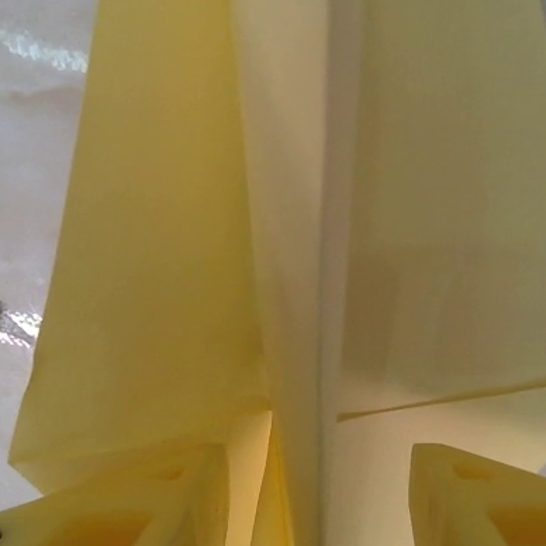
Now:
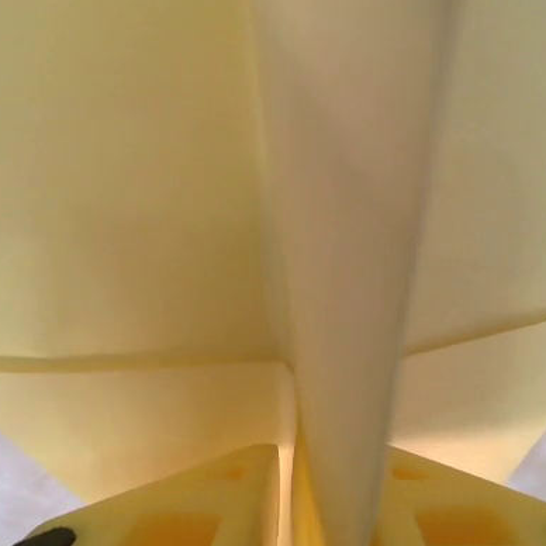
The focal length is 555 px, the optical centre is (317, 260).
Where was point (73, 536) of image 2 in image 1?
on the gripper
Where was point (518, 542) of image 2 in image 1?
on the gripper
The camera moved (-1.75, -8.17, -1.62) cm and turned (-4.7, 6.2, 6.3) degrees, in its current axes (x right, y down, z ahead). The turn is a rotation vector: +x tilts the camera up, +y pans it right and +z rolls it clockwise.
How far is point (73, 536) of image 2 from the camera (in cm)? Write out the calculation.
Match in image 1: it moves with the camera, so can't triangulate
Depth by eye ~ 6.3 cm
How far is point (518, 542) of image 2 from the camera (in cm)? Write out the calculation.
Match in image 1: it moves with the camera, so can't triangulate
Depth by eye ~ 6.1 cm
